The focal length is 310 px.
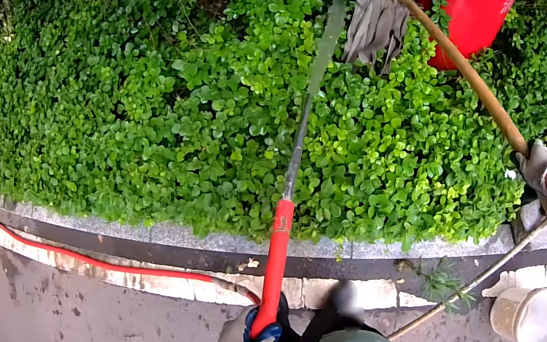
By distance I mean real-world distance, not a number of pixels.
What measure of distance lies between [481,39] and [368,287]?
1192 millimetres

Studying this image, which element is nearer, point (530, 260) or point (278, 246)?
point (278, 246)

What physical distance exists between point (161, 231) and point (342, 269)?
2.651 feet

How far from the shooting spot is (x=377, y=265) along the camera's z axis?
1239 millimetres

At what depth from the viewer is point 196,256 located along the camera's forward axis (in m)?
1.32

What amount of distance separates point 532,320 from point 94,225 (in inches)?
88.00

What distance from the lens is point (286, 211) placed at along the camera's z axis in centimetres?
50.0

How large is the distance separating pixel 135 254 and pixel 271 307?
1.17 metres

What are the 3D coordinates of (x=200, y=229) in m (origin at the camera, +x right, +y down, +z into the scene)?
(-0.257, 0.196, 1.032)

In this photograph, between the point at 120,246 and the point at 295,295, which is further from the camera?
the point at 120,246

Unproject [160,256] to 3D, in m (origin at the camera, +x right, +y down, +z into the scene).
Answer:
(-0.543, 0.388, 1.345)

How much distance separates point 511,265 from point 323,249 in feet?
3.21

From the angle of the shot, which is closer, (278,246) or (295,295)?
(278,246)

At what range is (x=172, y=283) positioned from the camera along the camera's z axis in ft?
4.34

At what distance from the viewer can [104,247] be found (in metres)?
1.38

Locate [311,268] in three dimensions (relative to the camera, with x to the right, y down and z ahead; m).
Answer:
(0.154, 0.418, 1.278)

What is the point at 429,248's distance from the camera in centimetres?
116.6

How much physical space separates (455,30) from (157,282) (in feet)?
5.55

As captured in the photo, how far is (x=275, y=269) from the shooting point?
45.8 centimetres

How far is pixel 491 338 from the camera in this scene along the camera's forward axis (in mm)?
1062

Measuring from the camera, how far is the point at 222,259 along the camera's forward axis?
1311 mm
